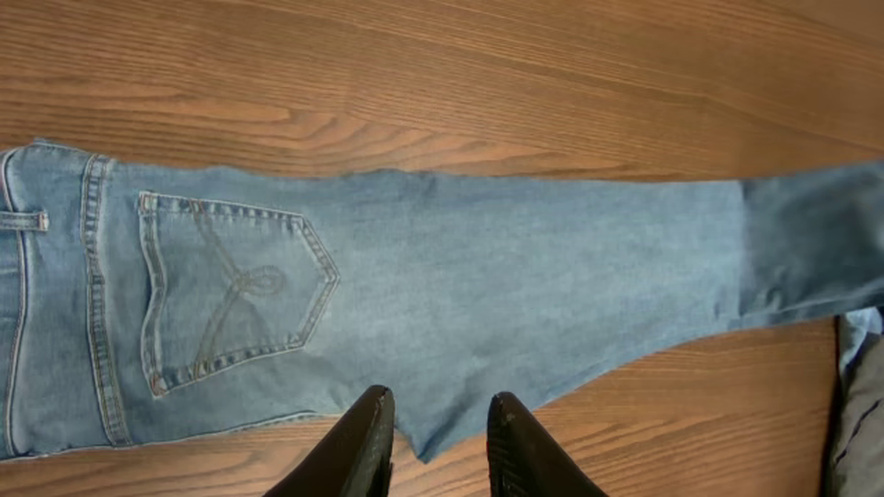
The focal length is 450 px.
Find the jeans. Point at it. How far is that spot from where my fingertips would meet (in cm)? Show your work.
Where the fingertips would meet: pixel (438, 408), depth ≈ 9.5 cm
Jeans: pixel (223, 294), depth ≈ 35.8 cm
Forward = object depth - fingertip depth = 35.8 - 9.5 = 26.3 cm
Right of the fingertips ≈ -17.6 cm
Down from the fingertips ≈ 0.2 cm
Total distance = √(forward² + right² + down²) = √(26.3² + (-17.6)² + 0.2²) = 31.6 cm
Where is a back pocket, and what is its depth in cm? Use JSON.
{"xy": [243, 274], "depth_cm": 36.4}
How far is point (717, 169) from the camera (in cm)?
55.2
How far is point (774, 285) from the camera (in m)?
0.552
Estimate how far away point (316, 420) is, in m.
0.375
